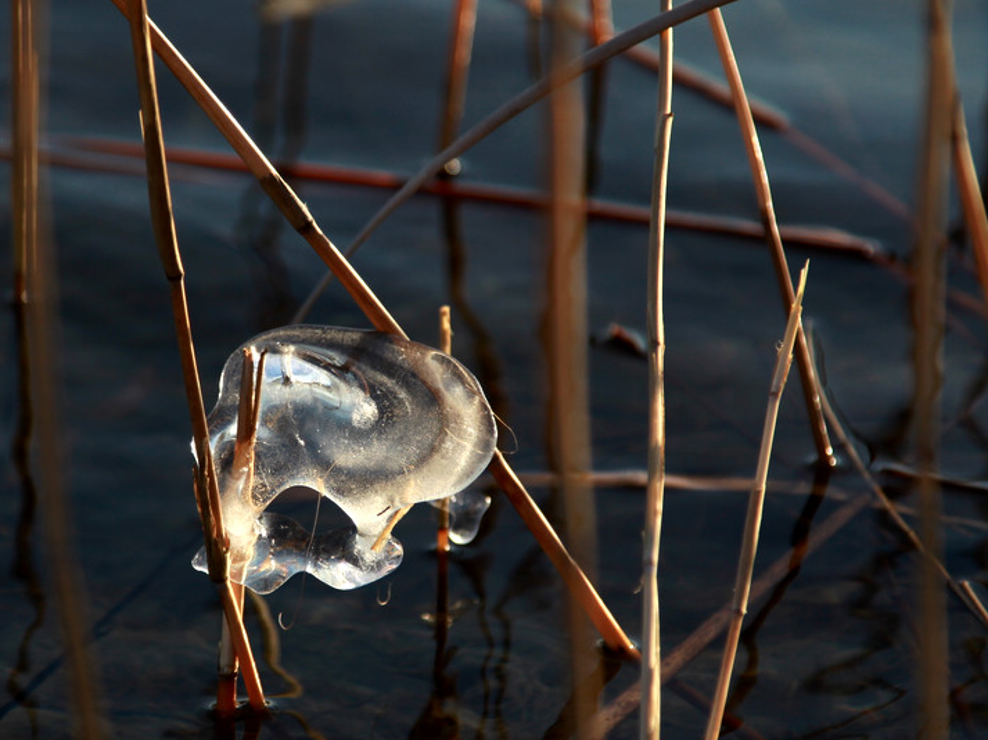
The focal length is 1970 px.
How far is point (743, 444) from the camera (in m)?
0.818
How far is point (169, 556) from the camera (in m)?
0.741
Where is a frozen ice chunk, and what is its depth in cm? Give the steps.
Location: (347, 451)
Endpoints: (196, 561), (471, 377)
Size in pixels = sqrt((471 - 196)^2 + (561 - 377)^2) = 331 px
Physical size ≈ 9.9 cm
Distance = focal length * physical size / size in pixels = 1970 * 9.9 / 331 = 58.9 cm
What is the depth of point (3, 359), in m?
0.858
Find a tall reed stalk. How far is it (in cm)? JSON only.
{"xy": [750, 541], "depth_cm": 56.3}
